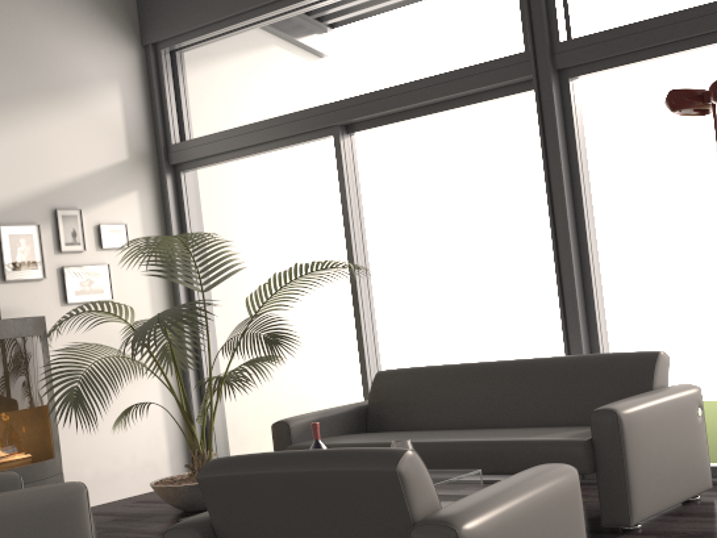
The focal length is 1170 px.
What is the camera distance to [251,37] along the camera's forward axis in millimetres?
9174

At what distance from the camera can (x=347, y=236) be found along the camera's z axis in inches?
287

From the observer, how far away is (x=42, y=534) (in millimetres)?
4402

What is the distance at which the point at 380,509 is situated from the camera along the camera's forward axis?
2.94 m

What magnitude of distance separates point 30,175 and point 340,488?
5154mm

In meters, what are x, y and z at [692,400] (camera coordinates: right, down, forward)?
(1.55, 0.61, 5.30)

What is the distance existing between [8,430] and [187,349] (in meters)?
1.57

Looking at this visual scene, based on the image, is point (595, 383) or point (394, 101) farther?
point (394, 101)

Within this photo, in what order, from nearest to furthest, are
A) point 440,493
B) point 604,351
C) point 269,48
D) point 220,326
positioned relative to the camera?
1. point 440,493
2. point 604,351
3. point 220,326
4. point 269,48

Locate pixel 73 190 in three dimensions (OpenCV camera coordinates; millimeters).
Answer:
(-1856, -512, 7805)

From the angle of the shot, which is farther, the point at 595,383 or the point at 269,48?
the point at 269,48

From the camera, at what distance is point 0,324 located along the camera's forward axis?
648 cm

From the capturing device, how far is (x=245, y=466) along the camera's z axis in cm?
313

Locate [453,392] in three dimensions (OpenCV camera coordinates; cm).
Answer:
(50, 66, 614)

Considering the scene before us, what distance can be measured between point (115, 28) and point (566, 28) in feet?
11.2

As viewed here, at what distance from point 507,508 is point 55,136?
5486 millimetres

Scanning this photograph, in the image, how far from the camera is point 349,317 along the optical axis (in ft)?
31.7

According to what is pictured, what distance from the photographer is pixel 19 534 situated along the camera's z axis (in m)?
4.36

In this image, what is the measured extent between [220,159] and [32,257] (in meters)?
1.39

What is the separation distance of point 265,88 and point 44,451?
3563 mm

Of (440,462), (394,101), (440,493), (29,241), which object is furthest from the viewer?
(29,241)

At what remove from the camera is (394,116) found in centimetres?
710
